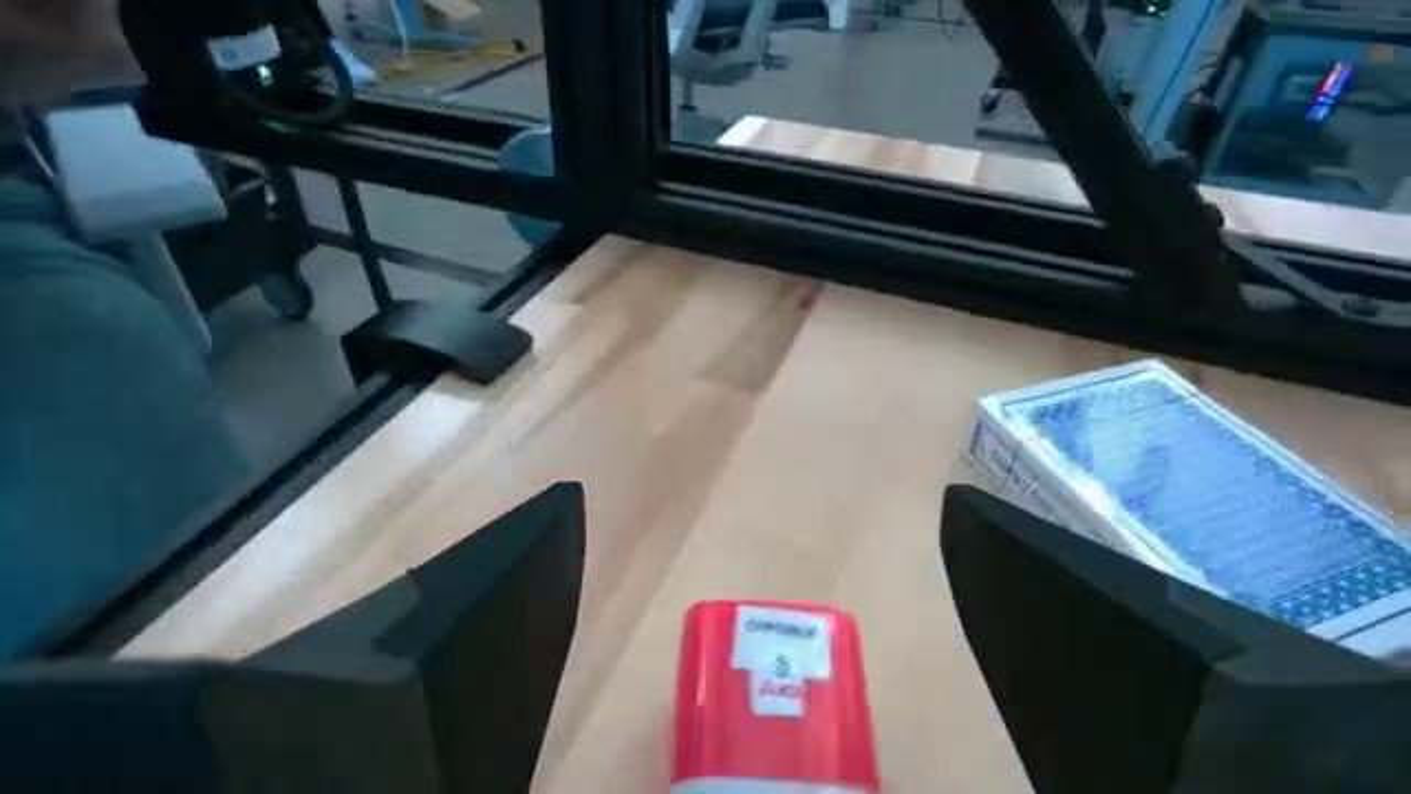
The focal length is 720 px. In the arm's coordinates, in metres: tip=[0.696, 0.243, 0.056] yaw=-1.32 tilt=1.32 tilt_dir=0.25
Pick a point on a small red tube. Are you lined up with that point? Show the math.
Small red tube: pixel (770, 689)
Where the gripper would land if it went straight down: (763, 614)
Offset right in the picture ≈ 0.000 m
Offset up in the picture ≈ -0.013 m
Picture right, in the arm's axes = (cos(yaw), sin(yaw)) = (cos(-1.32), sin(-1.32)) = (0.248, -0.969)
Picture up, in the arm's axes = (-sin(yaw), cos(yaw)) = (0.969, 0.248)
Move = offset right · picture right + offset up · picture up = 0.000 · (0.248, -0.969) + (-0.013) · (0.969, 0.248) = (-0.013, -0.003) m
Goal = tip + move = (0.696, 0.243) + (-0.013, -0.003) = (0.683, 0.240) m
Distance to move = √((-0.013)² + (-0.003)²) = 0.013 m
Lined up (within 0.02 m)? 0.013 < 0.02, so yes
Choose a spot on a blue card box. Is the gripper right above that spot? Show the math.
Blue card box: pixel (1182, 490)
Where the gripper would land if it went straight down: (763, 614)
Offset right in the picture ≈ 0.104 m
Offset up in the picture ≈ 0.048 m
Picture right, in the arm's axes = (cos(yaw), sin(yaw)) = (cos(-1.32), sin(-1.32)) = (0.248, -0.969)
Picture up, in the arm's axes = (-sin(yaw), cos(yaw)) = (0.969, 0.248)
Move = offset right · picture right + offset up · picture up = 0.104 · (0.248, -0.969) + 0.048 · (0.969, 0.248) = (0.072, -0.089) m
Goal = tip + move = (0.696, 0.243) + (0.072, -0.089) = (0.768, 0.154) m
Distance to move = √(0.072² + (-0.089)²) = 0.114 m
Lined up (within 0.02 m)? 0.114 ≥ 0.02, so no
